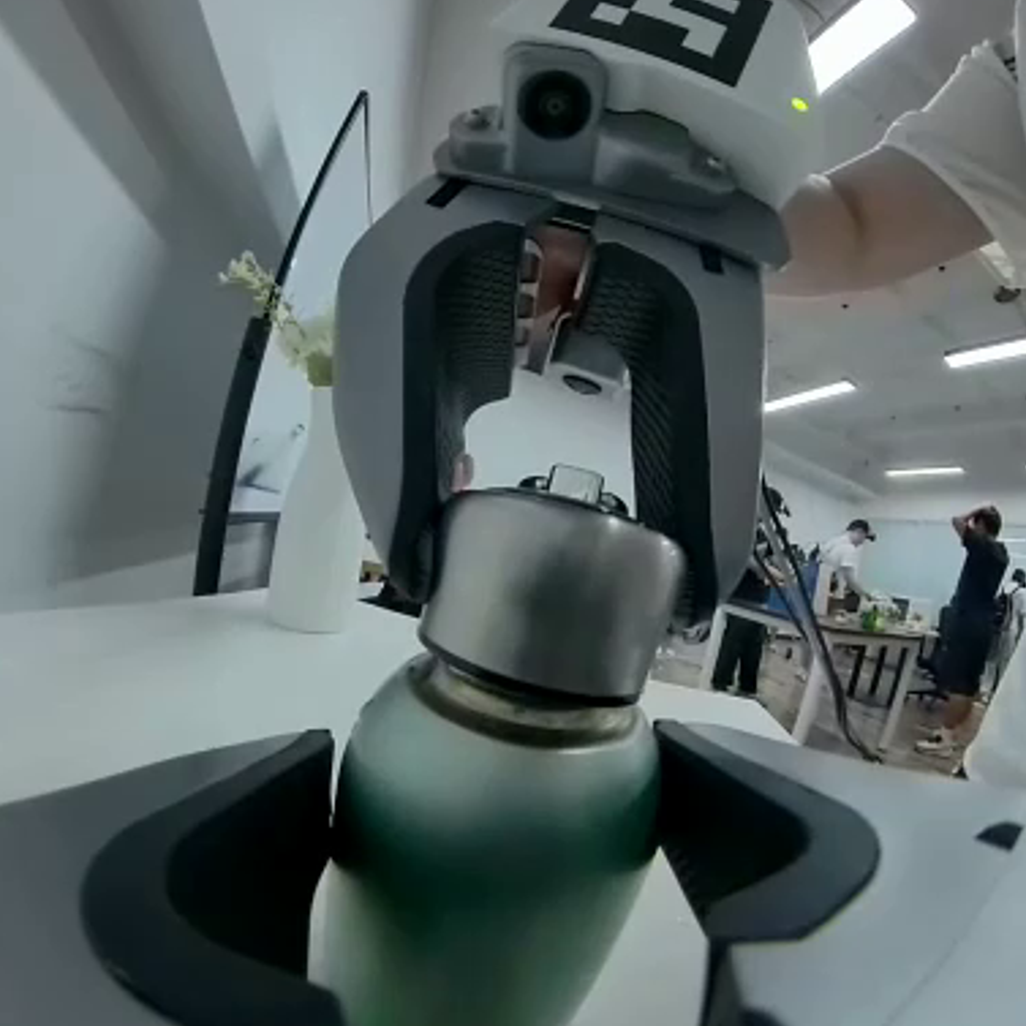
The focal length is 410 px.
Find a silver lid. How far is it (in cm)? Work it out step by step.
Location: (556, 591)
Edges: (525, 684), (574, 502)
Size in the image = √((574 - 525)² + (684 - 502)²) = 188 px
Actual size ≈ 3.4 cm
Distance = focal length · actual size / size in the image = 410 · 3.4 / 188 = 7.4 cm
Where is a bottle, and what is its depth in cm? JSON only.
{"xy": [502, 776], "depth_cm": 6.8}
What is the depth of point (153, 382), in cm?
71.5
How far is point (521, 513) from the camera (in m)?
0.074
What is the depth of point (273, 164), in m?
0.639
